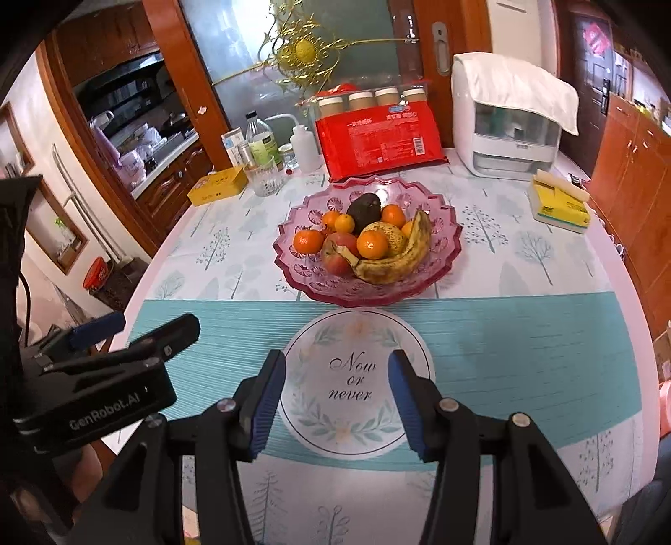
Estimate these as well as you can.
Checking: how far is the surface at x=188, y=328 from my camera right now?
approximately 13.0 cm
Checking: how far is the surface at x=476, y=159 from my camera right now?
approximately 46.0 cm
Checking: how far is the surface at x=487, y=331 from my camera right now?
approximately 29.8 cm
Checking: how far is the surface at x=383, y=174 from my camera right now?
approximately 55.6 cm
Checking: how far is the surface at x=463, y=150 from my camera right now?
approximately 48.7 cm
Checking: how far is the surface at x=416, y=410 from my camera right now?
approximately 7.7 cm
